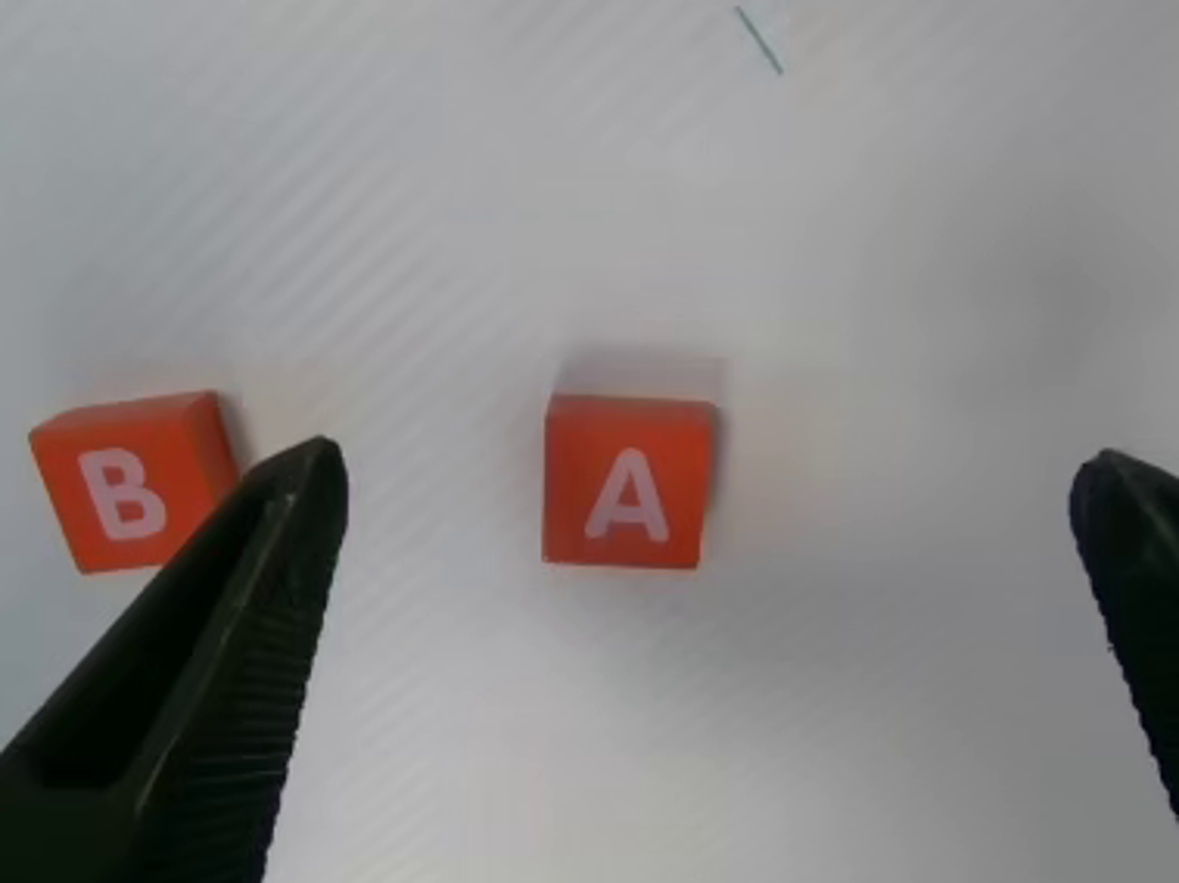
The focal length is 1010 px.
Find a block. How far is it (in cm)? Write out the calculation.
Location: (132, 458)
Opposite edges: (53, 503), (230, 457)
Size in the image = sqrt((230 - 53)^2 + (503 - 457)^2) = 183 px
Real size ≈ 3.3 cm
Distance from the camera = focal length * real size / size in the image = 1010 * 3.3 / 183 = 18.2 cm
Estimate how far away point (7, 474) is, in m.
0.20
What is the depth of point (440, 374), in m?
0.19
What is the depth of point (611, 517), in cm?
18.7
